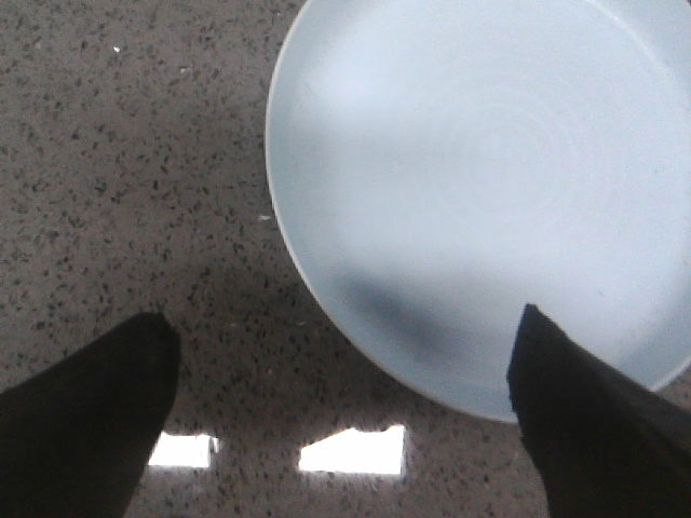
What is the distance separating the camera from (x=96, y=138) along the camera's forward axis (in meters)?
0.191

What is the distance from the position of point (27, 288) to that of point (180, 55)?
0.324ft

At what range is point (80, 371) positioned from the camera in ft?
0.275

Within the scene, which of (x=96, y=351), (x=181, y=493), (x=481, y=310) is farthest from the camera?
(x=481, y=310)

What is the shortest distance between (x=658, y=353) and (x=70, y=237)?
21.3cm

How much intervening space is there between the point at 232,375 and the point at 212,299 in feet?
0.089

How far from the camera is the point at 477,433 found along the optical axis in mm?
191

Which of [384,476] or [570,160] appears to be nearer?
[384,476]

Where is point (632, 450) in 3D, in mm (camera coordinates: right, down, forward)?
(40, 30, 75)

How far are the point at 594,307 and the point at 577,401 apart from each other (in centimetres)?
12.7

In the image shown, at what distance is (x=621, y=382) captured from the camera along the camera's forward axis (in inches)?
3.35

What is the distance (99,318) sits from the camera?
0.181 meters

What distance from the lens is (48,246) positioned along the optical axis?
0.600 feet

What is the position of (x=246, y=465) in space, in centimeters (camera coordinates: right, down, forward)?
(-3.4, 7.8, 17.9)

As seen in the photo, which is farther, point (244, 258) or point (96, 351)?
point (244, 258)

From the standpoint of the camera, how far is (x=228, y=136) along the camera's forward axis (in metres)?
0.197

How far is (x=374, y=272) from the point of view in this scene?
0.195 meters

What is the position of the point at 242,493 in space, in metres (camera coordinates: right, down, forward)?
(-0.035, 0.086, 0.178)

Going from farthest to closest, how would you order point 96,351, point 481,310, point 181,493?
1. point 481,310
2. point 181,493
3. point 96,351

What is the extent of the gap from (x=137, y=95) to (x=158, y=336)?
0.407 feet

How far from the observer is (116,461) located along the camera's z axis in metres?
0.085

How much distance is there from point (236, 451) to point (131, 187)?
0.325ft
